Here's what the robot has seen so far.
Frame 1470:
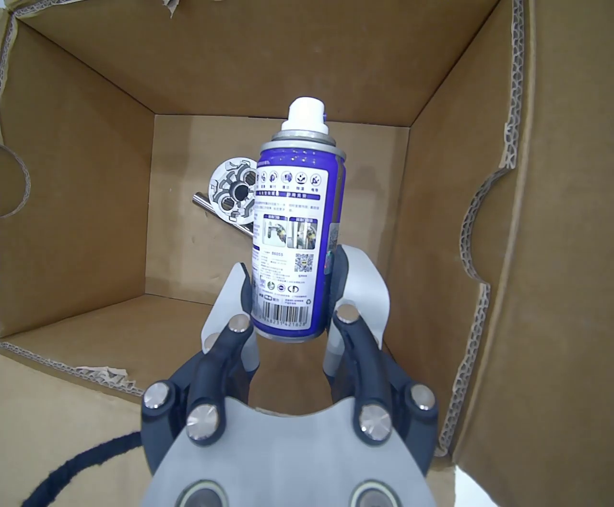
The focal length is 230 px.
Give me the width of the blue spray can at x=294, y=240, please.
roughly 39 mm
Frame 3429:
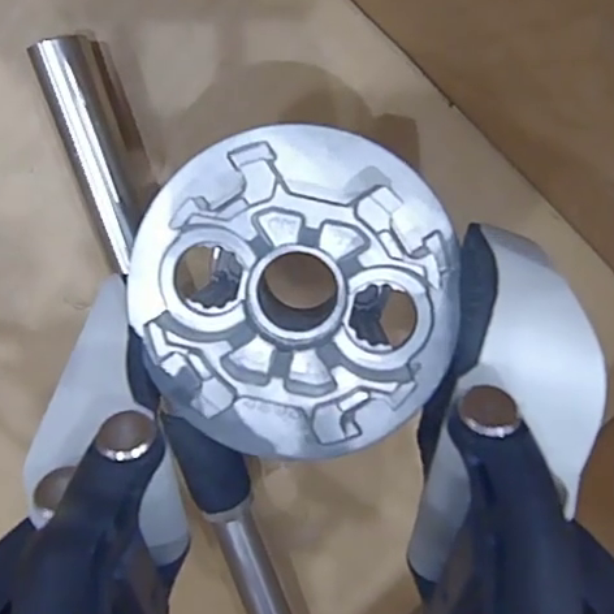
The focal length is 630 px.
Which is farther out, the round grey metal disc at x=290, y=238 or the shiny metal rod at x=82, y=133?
The shiny metal rod is the farther one.
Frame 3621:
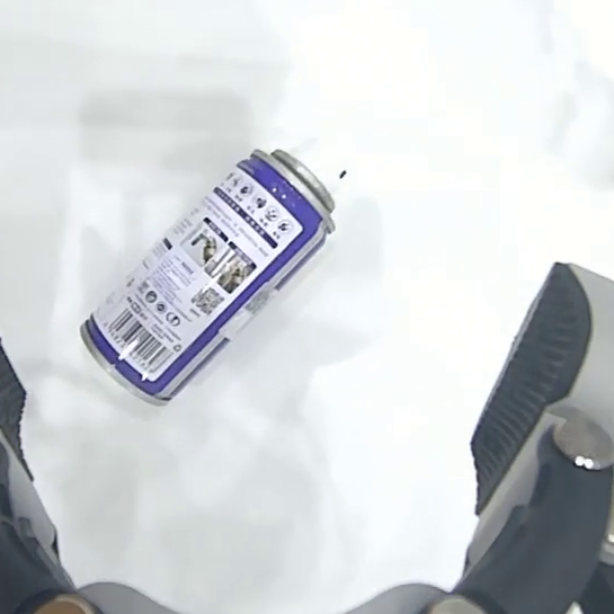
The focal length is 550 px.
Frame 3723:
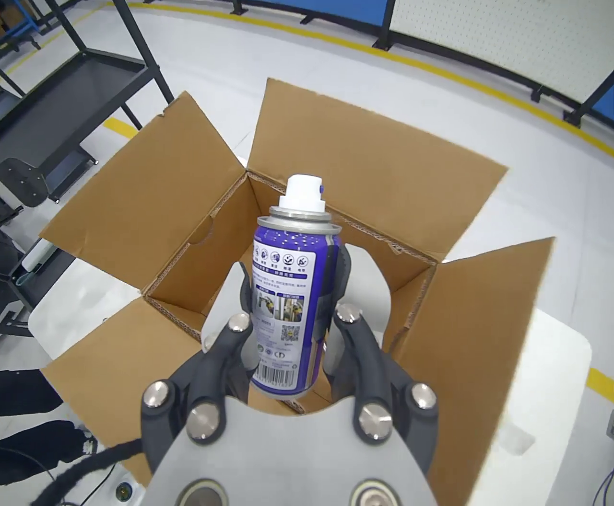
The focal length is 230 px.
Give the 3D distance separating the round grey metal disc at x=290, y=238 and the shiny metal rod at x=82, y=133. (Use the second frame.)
Around 71 mm, point to point.
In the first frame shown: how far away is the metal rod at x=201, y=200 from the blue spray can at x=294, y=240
I'd say 193 mm.
